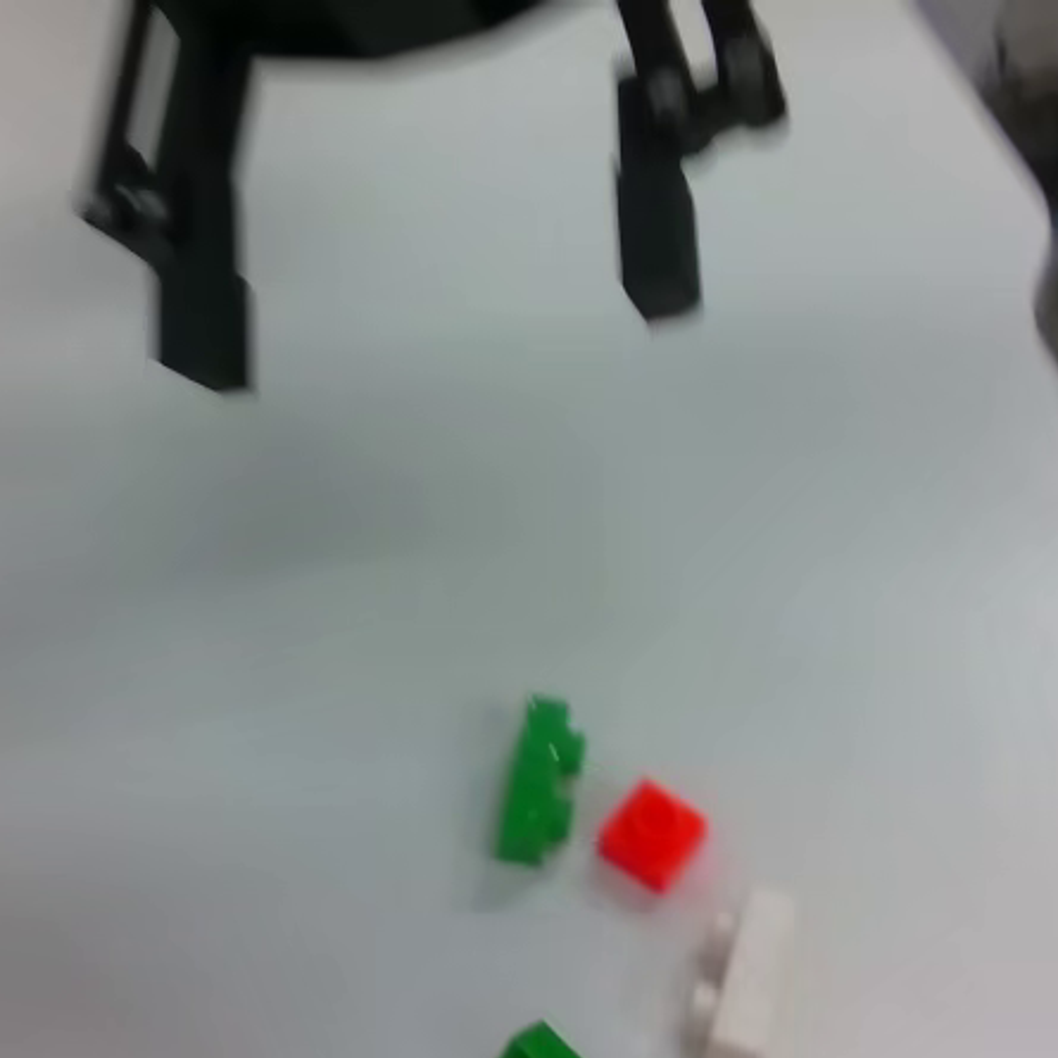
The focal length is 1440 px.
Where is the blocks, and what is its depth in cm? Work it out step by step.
Pixel: (536, 778)
Edge pixels: (525, 867), (559, 699)
Size in pixels = √((559 - 525)² + (867 - 699)²) = 171 px
Physical size ≈ 3.4 cm
Depth = focal length · physical size / size in pixels = 1440 · 3.4 / 171 = 28.6 cm
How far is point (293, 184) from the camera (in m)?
0.424
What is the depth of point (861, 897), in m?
0.279
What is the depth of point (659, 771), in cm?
29.8
